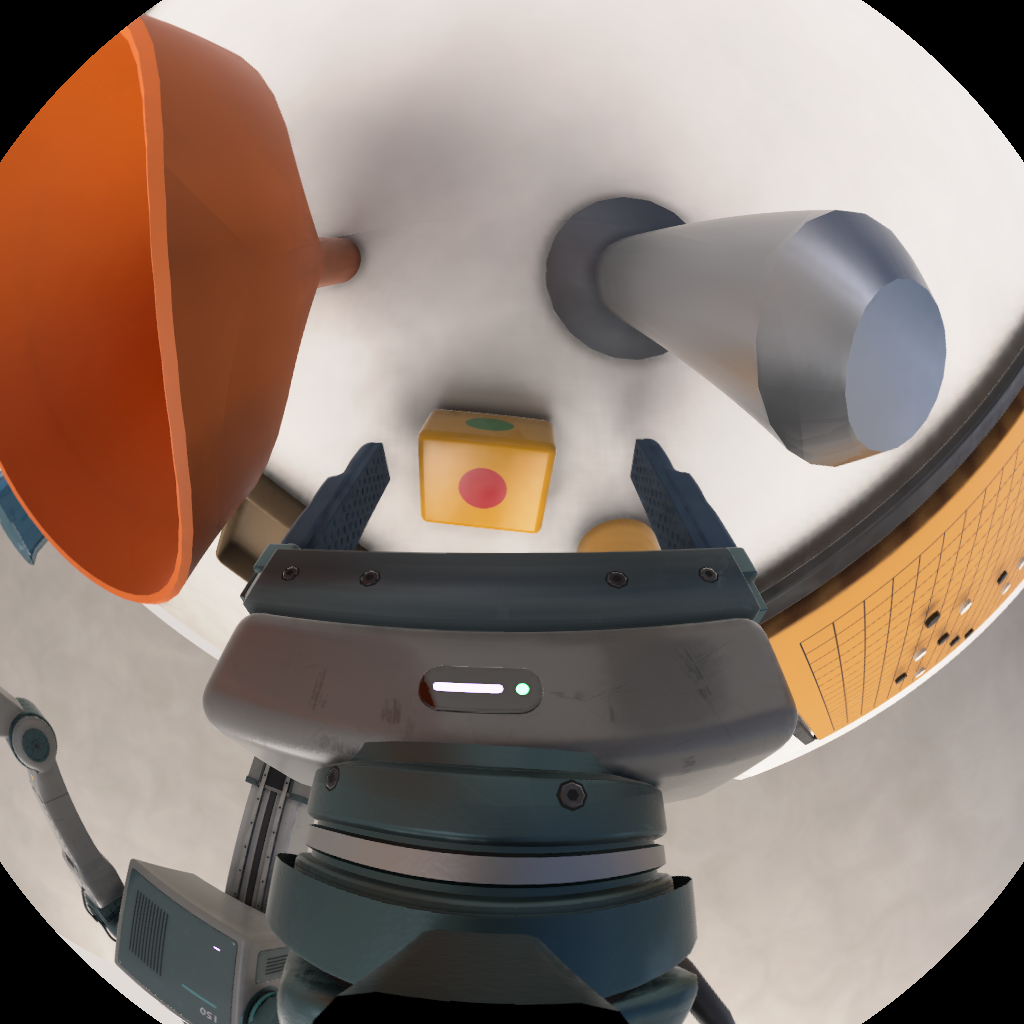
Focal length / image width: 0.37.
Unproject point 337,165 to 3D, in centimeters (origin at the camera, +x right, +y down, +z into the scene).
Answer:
(-7.6, -15.1, 10.0)

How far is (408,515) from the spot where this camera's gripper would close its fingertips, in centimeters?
8.5

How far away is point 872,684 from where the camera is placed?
1.120 ft

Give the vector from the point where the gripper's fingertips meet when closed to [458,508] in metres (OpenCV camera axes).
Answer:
(-0.023, 0.022, 0.011)

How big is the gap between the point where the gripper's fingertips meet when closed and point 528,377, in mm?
39

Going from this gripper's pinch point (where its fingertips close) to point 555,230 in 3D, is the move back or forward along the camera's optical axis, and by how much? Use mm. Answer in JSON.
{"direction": "back", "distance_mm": 40}

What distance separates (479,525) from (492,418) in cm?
5.1

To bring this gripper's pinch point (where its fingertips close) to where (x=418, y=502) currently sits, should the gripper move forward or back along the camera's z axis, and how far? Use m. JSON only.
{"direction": "forward", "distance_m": 0.048}

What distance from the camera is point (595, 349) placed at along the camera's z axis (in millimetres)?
146

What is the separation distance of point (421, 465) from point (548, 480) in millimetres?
56

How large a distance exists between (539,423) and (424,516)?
71 mm

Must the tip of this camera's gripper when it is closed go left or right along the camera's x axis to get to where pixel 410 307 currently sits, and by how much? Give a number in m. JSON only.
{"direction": "left", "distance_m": 0.043}

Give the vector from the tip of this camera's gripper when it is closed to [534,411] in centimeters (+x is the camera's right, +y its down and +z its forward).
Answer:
(1.2, -2.4, 1.2)

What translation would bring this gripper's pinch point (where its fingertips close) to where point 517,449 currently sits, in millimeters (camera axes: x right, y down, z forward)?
(4, -2, -8)

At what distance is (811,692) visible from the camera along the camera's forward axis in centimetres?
31.4

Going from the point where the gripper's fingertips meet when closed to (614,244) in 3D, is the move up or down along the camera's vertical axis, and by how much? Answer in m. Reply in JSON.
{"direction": "up", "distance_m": 0.069}

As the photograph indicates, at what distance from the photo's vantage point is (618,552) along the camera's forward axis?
0.08 meters

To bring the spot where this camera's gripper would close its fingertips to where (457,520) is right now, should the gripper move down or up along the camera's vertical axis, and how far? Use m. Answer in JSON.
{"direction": "down", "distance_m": 0.028}

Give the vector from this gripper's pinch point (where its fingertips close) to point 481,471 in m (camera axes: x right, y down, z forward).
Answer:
(-0.012, 0.006, -0.001)

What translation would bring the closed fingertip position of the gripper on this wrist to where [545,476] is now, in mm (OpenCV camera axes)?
(16, 8, -1)
